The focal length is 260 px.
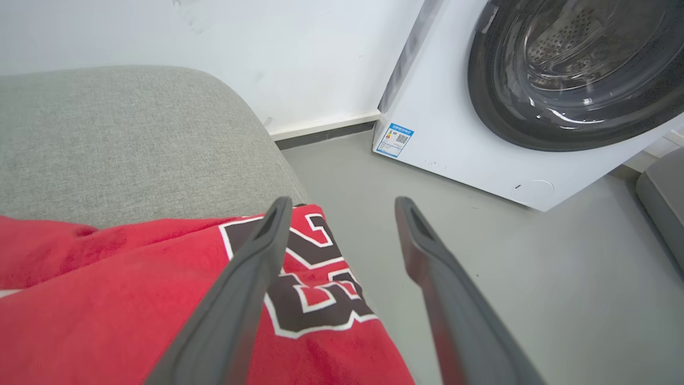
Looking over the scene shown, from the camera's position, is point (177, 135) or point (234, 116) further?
point (234, 116)

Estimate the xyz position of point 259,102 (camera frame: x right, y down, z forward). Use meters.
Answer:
(-0.177, -0.191, 0.568)

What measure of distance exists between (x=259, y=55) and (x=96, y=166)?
1.273 ft

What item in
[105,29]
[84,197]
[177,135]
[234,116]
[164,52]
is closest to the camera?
[84,197]

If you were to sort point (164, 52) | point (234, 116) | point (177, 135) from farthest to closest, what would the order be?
point (164, 52) > point (234, 116) > point (177, 135)

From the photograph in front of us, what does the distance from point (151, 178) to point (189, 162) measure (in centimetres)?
3.0

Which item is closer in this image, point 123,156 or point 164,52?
point 123,156

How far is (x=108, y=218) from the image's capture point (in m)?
0.160

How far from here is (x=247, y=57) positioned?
1.566ft

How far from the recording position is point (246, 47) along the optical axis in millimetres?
463

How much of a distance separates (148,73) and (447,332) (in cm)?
34.4

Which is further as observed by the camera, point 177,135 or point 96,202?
point 177,135

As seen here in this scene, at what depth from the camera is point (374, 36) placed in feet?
1.909

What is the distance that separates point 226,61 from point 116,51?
0.159 m

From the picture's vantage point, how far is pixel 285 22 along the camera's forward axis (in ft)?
1.524

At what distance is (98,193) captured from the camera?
6.56 inches

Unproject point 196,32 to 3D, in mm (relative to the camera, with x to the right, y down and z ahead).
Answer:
(-230, -249, 405)

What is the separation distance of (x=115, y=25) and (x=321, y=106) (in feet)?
1.383

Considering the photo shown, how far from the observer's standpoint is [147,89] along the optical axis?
247mm

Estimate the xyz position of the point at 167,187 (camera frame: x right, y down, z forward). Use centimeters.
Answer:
(-12.7, -0.2, 18.8)

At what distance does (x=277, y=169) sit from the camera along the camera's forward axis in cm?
25.0

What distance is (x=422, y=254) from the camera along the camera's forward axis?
0.079 m

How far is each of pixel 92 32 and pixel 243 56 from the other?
214 mm
